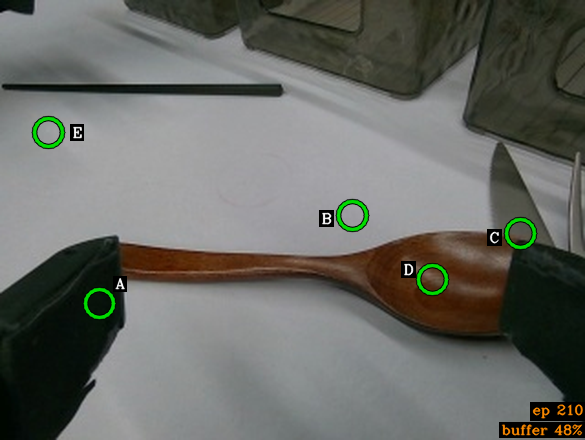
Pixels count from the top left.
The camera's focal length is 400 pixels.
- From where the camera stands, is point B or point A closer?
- I'd say point A.
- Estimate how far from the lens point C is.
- Estimated at 161 mm.
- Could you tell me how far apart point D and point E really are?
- Roughly 259 mm.
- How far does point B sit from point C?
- approx 66 mm
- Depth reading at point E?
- I'd estimate 261 mm.
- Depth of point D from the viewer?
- Estimated at 138 mm.
